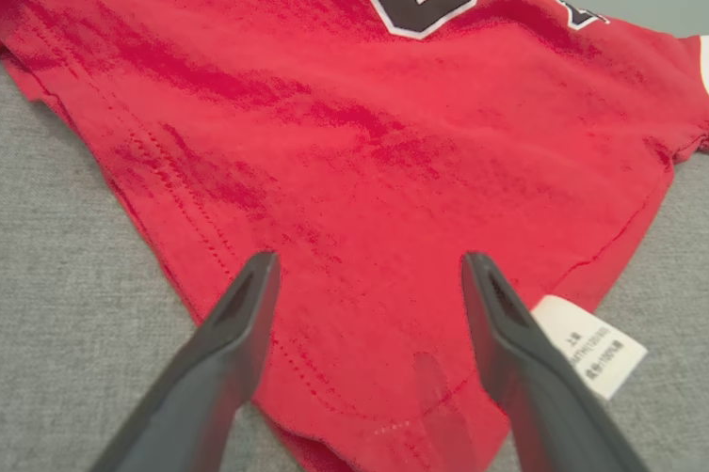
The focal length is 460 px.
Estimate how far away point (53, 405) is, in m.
0.106
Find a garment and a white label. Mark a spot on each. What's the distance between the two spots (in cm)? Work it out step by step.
Garment: at (341, 103), depth ≈ 17.4 cm
White label: at (596, 346), depth ≈ 12.5 cm
Gap across the image ≈ 10.8 cm
Depth gap = 17.4 − 12.5 = 4.9 cm
Straight-line distance = √(gap across the image² + depth gap²) = √(10.8² + 4.9²) = 11.9 cm
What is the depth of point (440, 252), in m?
0.154
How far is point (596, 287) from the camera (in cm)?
16.0
